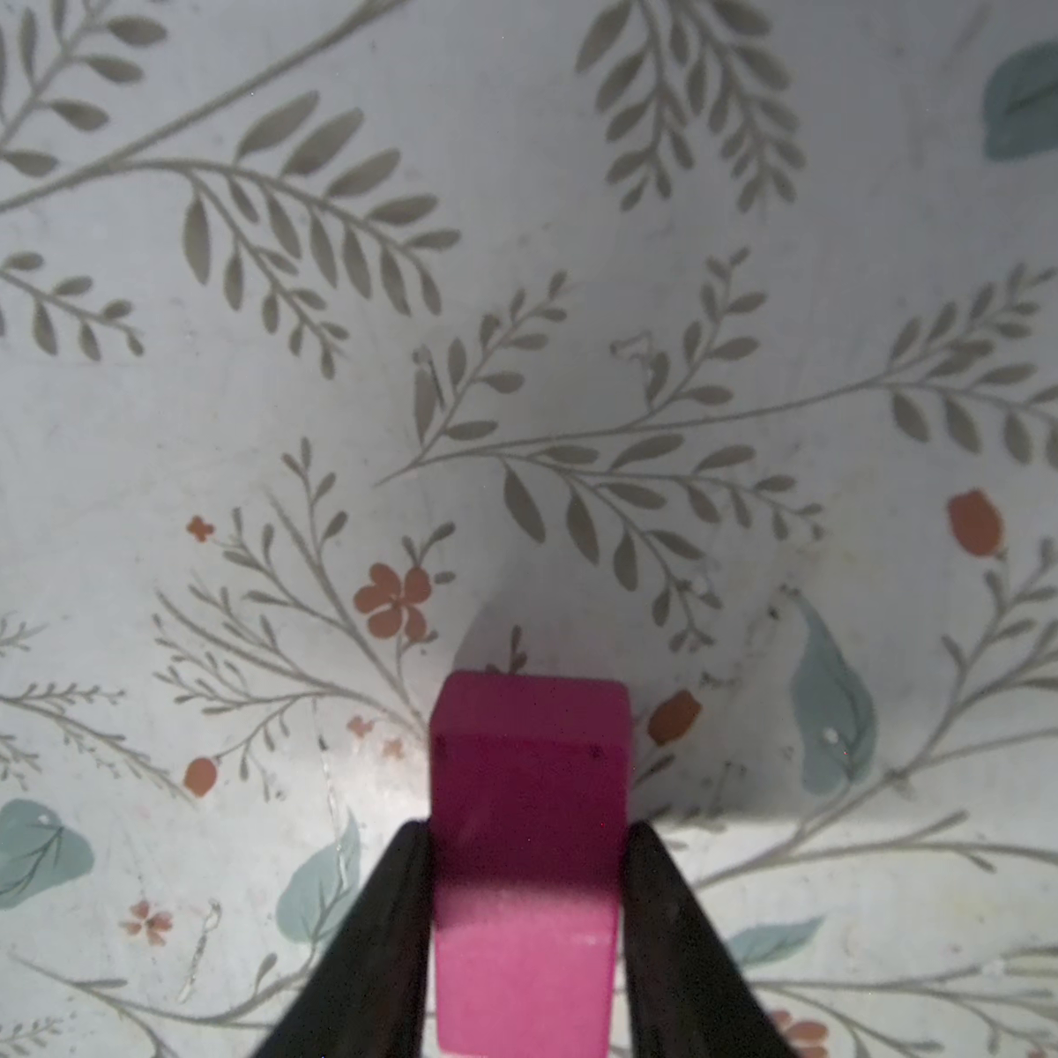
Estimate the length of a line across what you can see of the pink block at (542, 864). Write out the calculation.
Physical span: about 2.7 cm
Endpoints: (435, 864), (619, 864)
Span in pixels = 619 - 435 = 184 px
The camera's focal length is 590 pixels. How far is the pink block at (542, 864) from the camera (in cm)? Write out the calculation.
Distance = focal length * physical span / span in pixels = 590 * 2.7 / 184 = 8.7 cm
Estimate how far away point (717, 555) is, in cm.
8.8
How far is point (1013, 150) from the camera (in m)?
0.071
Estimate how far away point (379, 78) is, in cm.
7.6
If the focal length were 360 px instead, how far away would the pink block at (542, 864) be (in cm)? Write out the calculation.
Distance = focal length * physical span / span in pixels = 360 * 2.7 / 184 = 5.3 cm
